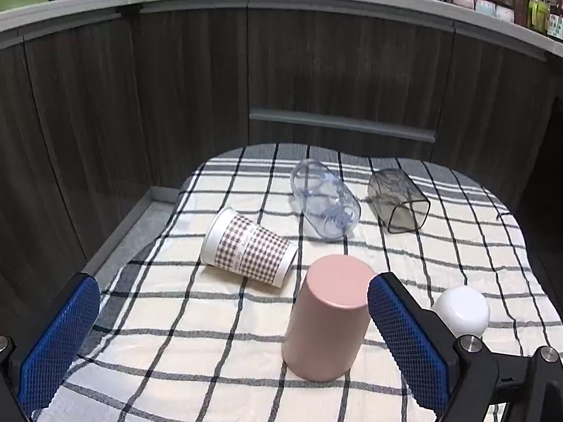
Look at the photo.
Tell me how wide the checked paper cup seen at <248, 247> is. Answer: My estimate is 0.061m.
Order the pink cup seen at <325, 316> and the checked paper cup seen at <248, 247> by distance to the camera: which is closest? Answer: The pink cup, I think.
Report the longest visible dimension of the checked paper cup seen at <248, 247>. Answer: close to 0.095m
